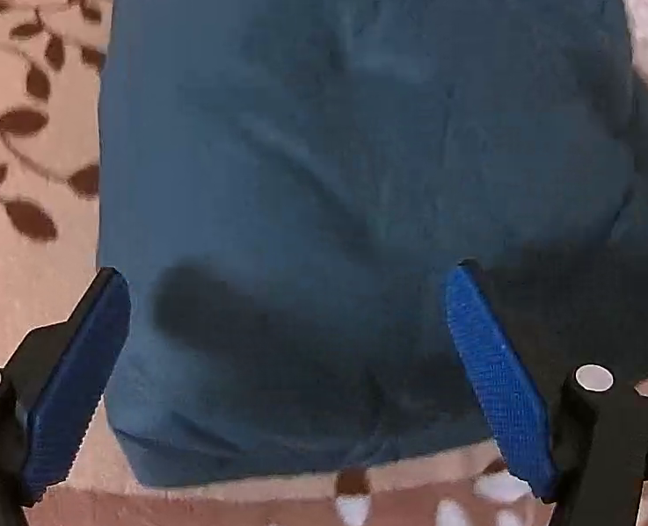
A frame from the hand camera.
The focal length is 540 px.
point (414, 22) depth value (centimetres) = 16.0
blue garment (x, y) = (348, 104)
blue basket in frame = No
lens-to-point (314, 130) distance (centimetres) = 14.4
